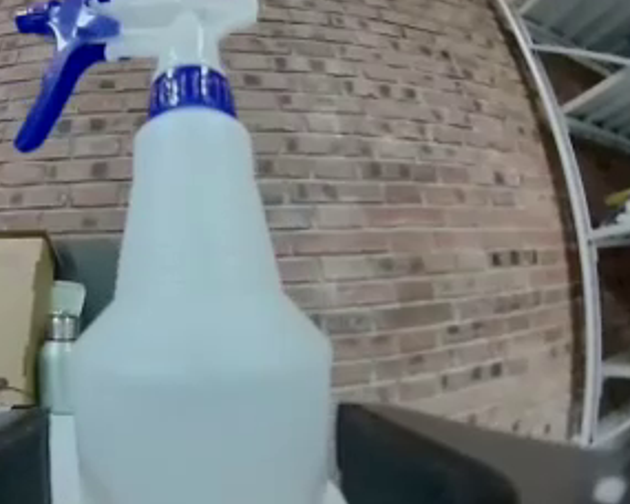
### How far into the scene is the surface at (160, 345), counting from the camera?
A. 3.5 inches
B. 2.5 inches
B.

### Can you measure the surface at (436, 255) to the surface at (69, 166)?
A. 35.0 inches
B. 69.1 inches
A.

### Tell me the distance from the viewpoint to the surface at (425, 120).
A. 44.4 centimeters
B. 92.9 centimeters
B.

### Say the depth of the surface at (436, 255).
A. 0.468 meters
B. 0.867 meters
B.

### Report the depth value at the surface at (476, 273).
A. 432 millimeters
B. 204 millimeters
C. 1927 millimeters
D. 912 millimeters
D.

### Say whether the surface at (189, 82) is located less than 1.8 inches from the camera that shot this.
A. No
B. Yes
A.

